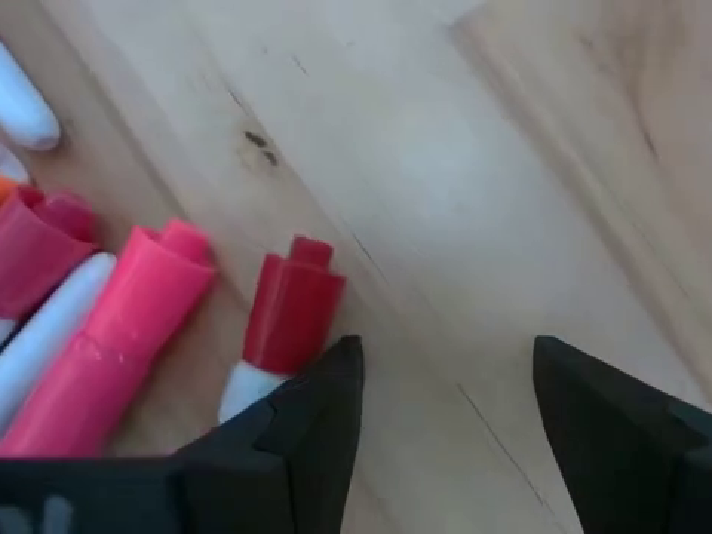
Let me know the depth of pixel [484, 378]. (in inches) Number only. 4.4
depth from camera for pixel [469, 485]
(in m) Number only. 0.110
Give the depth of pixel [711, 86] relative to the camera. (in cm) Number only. 11.0
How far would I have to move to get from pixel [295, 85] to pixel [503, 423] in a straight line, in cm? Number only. 9.4
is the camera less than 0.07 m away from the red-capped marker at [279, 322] No.
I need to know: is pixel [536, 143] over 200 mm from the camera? No.
